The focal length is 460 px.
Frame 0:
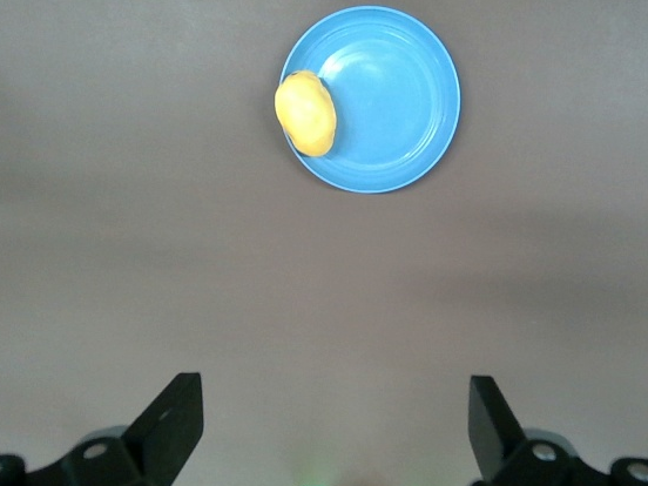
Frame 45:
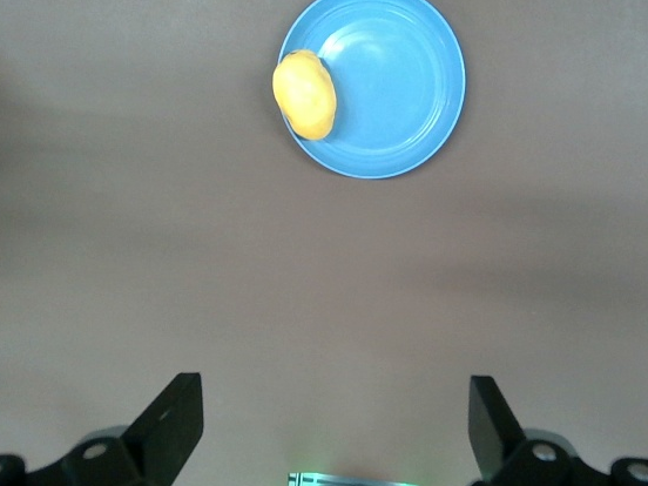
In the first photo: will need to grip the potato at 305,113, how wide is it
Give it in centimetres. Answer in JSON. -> {"value_cm": 5.7}
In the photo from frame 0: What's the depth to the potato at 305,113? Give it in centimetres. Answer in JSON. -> {"value_cm": 46.1}
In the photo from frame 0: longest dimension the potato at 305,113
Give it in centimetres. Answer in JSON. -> {"value_cm": 8.8}
